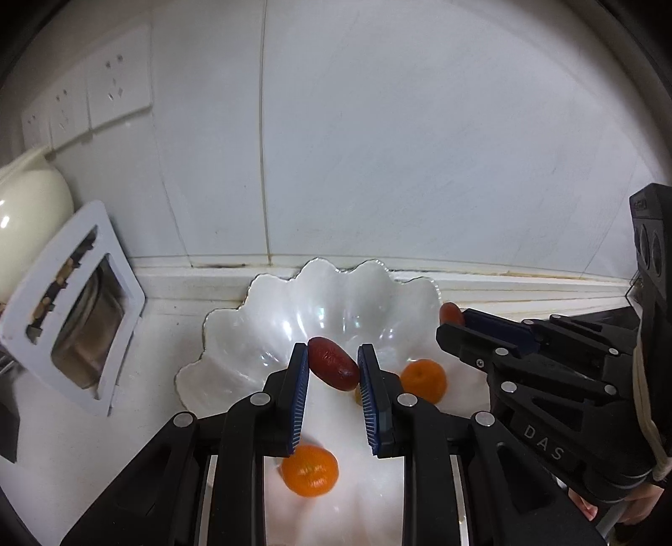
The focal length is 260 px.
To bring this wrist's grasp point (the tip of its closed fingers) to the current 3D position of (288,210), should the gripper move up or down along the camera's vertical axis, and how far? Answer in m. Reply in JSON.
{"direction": "up", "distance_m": 0.110}

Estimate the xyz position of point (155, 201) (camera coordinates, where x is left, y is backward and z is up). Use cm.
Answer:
(19.3, -22.2, 9.2)

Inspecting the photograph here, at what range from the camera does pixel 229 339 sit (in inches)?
8.43

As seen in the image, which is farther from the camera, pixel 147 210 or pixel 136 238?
pixel 136 238

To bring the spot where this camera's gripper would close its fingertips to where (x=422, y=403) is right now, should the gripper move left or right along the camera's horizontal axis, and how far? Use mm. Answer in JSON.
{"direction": "right", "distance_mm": 30}

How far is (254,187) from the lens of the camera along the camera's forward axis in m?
0.229

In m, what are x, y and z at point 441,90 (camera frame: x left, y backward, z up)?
(-0.095, -0.164, 0.171)

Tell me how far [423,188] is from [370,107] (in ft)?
0.324

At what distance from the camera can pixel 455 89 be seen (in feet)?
0.530

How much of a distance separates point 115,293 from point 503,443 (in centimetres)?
36.7

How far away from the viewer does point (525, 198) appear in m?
0.240

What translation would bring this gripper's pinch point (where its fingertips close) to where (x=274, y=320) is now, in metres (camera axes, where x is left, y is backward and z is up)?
(0.057, -0.118, 0.000)

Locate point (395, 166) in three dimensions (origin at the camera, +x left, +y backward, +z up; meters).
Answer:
(-0.058, -0.221, 0.113)

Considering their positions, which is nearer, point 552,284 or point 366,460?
point 366,460

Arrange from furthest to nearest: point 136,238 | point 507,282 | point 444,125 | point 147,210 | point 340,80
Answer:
point 507,282, point 136,238, point 147,210, point 444,125, point 340,80

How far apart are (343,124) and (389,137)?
0.043 meters

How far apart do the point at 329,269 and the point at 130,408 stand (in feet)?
0.906

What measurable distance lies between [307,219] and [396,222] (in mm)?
95

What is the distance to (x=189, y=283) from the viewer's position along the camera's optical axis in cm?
29.1

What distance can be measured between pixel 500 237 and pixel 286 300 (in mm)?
279

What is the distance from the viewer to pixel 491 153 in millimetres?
204

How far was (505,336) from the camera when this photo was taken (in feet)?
0.419

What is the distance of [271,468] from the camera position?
171mm

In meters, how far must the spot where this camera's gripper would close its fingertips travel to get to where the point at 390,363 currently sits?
0.152

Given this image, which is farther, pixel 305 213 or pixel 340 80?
pixel 305 213

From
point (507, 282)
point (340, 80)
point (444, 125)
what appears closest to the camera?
point (340, 80)

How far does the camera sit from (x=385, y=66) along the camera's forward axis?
0.151m
